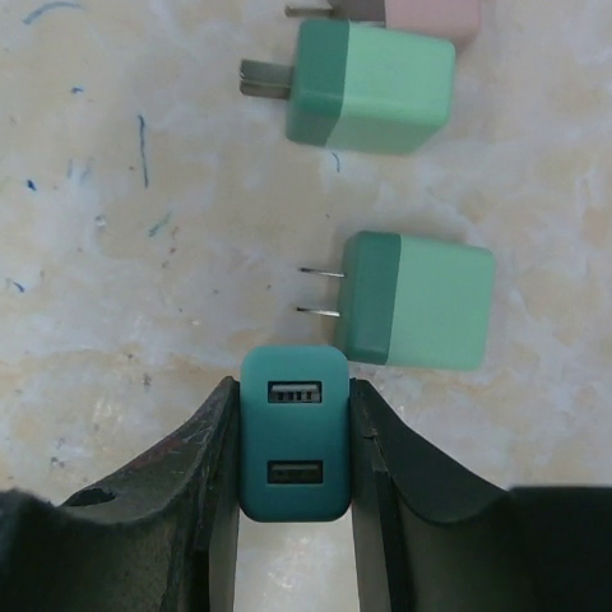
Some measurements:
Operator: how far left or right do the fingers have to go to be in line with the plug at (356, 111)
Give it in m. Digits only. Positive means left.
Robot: -0.015
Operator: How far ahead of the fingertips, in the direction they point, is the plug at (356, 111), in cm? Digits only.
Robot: 6.1
